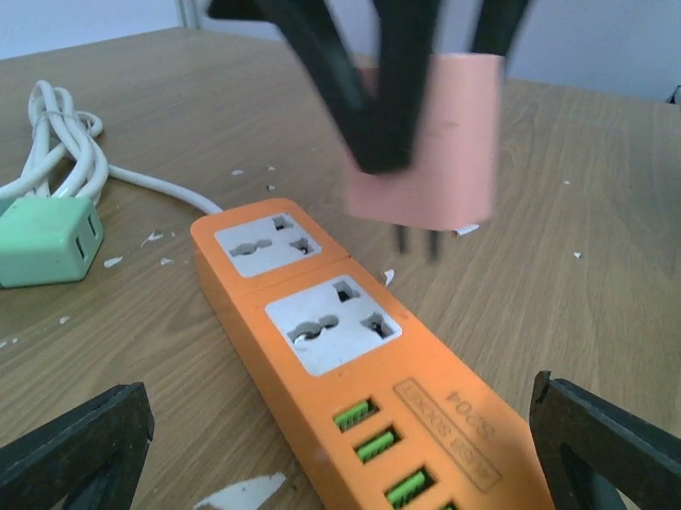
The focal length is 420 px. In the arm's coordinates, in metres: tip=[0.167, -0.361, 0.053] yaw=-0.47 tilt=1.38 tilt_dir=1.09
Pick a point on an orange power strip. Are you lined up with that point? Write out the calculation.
Orange power strip: at (391, 425)
Where the gripper would land if lowered straight down: (340, 438)
Gap right in the picture ≈ 0.013 m
Gap up in the picture ≈ 0.005 m
Picture right, in the arm's axes = (cos(yaw), sin(yaw)) = (cos(-0.47), sin(-0.47)) = (0.892, -0.453)
Picture up, in the arm's axes = (-sin(yaw), cos(yaw)) = (0.453, 0.892)
Move = gap right × picture right + gap up × picture up = 0.013 × (0.892, -0.453) + 0.005 × (0.453, 0.892) = (0.014, -0.001) m
Target = tip + move = (0.167, -0.361) + (0.014, -0.001) = (0.181, -0.362) m
Length of the move = √(0.014² + (-0.001)²) = 0.014 m
Lined up (within 0.02 m)? 0.014 < 0.02, so yes
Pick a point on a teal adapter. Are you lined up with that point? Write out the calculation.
Teal adapter: at (50, 236)
Where the gripper would land if lowered straight down: (340, 438)
Gap right in the picture ≈ -0.124 m
Gap up in the picture ≈ 0.092 m
Picture right, in the arm's axes = (cos(yaw), sin(yaw)) = (cos(-0.47), sin(-0.47)) = (0.892, -0.453)
Picture up, in the arm's axes = (-sin(yaw), cos(yaw)) = (0.453, 0.892)
Move = gap right × picture right + gap up × picture up = -0.124 × (0.892, -0.453) + 0.092 × (0.453, 0.892) = (-0.069, 0.138) m
Target = tip + move = (0.167, -0.361) + (-0.069, 0.138) = (0.098, -0.223) m
Length of the move = √((-0.069)² + 0.138²) = 0.154 m
Lined up (within 0.02 m)? 0.154 ≥ 0.02, so no
